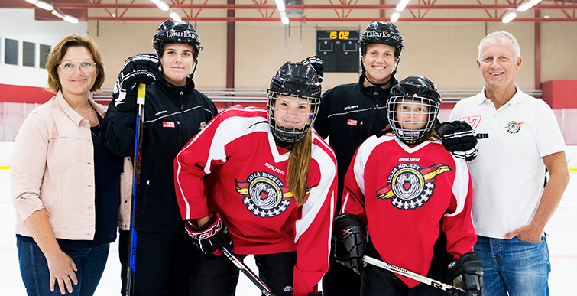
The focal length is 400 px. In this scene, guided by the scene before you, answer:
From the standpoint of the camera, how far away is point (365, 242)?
172cm

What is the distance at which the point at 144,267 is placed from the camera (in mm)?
1815

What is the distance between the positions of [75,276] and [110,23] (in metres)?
12.7

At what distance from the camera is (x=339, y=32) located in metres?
11.8

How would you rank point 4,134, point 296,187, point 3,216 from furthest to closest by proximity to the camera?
1. point 4,134
2. point 3,216
3. point 296,187

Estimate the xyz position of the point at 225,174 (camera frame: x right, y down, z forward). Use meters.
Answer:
(-0.28, 0.12, 1.77)

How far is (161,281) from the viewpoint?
1.84 meters

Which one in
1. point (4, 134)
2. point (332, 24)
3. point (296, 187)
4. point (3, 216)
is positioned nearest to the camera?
point (296, 187)

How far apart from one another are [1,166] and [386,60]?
989 cm

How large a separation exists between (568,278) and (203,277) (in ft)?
9.94

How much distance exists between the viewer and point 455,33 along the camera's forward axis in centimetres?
1222

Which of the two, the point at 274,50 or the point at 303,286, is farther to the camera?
the point at 274,50

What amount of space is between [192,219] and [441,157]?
1122 mm

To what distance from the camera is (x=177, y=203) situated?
1881 mm

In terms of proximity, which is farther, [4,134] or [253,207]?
[4,134]

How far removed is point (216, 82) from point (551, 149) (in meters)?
11.4

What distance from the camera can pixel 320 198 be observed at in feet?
5.79

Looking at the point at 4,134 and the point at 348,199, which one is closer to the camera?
the point at 348,199

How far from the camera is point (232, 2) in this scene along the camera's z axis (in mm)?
12438

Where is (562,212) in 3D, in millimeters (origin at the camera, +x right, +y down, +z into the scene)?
(3817, 893, 5547)

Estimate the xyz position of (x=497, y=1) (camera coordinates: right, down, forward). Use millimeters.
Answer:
(6164, -4335, 11781)

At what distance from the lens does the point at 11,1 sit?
1109 cm

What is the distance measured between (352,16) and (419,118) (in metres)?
11.4
